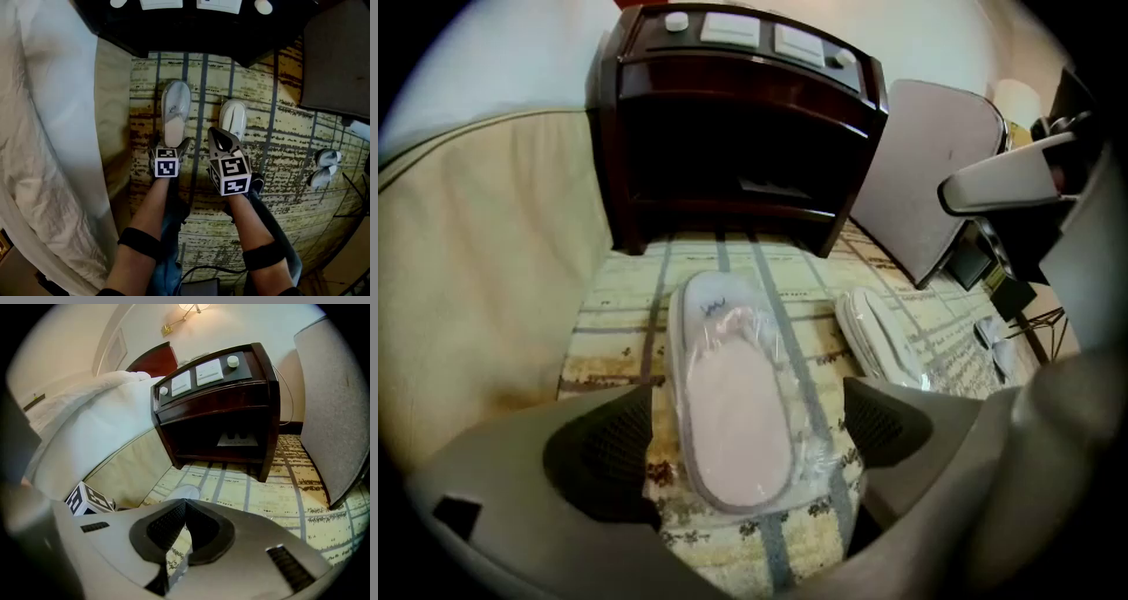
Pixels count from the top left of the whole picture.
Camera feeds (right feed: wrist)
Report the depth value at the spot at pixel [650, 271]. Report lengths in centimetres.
33.8 cm
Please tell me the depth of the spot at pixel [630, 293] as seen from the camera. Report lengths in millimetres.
295 mm
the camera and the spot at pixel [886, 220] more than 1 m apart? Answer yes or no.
no
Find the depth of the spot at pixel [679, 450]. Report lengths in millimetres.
159 mm
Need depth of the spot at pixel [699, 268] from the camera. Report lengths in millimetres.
356 mm
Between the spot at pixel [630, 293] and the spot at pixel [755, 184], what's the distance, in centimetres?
40.8 cm
